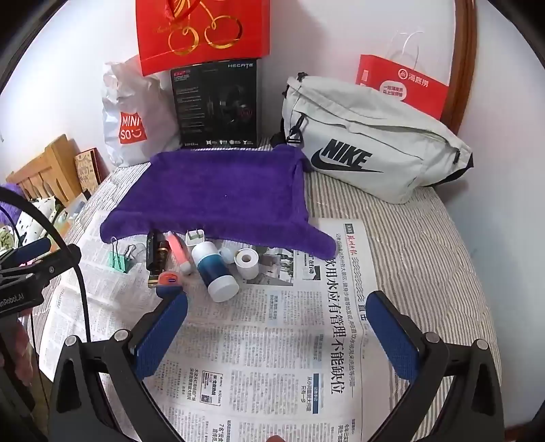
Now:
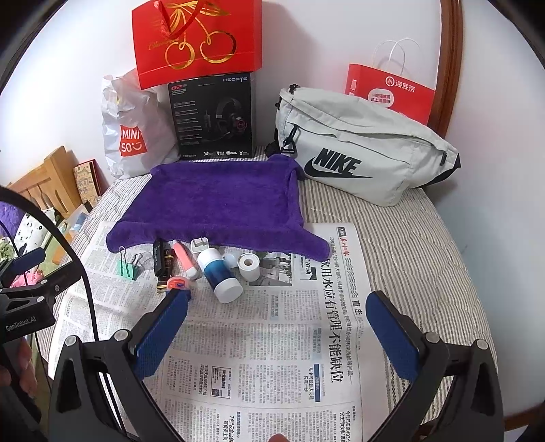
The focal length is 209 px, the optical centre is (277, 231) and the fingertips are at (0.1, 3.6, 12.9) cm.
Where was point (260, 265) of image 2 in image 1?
[260, 262]
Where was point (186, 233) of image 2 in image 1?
[182, 224]
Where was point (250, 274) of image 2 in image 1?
[248, 271]
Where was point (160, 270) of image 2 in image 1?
[152, 263]
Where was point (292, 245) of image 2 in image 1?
[295, 242]
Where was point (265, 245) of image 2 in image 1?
[265, 240]
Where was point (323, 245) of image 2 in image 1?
[328, 243]
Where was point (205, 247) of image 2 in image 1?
[201, 240]
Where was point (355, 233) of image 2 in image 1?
[363, 231]
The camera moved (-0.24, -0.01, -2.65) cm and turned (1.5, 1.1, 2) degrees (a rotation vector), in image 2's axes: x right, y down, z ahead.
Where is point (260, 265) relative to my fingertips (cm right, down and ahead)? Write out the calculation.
In image 1: (260, 262)
Lens distortion: small
With the camera's turn undone = (260, 262) rotated by (-1.5, -1.1, -2) degrees = (257, 268)
Disparity in x = 257 − 260 = -3 px, too small to triangulate
Estimated depth ≈ 30.9 cm
Right of the camera = (x − centre x) × depth / focal length = (260 − 277) × 30.9 / 209 = -2.5 cm
Down from the camera = (y − centre y) × depth / focal length = (265 − 231) × 30.9 / 209 = 5.0 cm
Offset = (right, down, depth) − fingertips = (-2.5, 5.0, 30.9) − (0.1, 3.6, 12.9) = (-2.6, 1.4, 18.0) cm
Between the fingers? no
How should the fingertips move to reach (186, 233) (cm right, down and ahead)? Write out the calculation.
In image 1: (182, 224)
Lens distortion: small
With the camera's turn undone = (182, 224) rotated by (-1.5, -1.1, -2) degrees = (177, 233)
Disparity in x = 177 − 186 = -9 px, too small to triangulate
Estimated depth ≈ 31.7 cm
Right of the camera ≈ -14.6 cm
Down from the camera ≈ 0.3 cm
Offset = (right, down, depth) − fingertips = (-14.6, 0.3, 31.7) − (0.1, 3.6, 12.9) = (-14.7, -3.3, 18.8) cm
Between the fingers? no
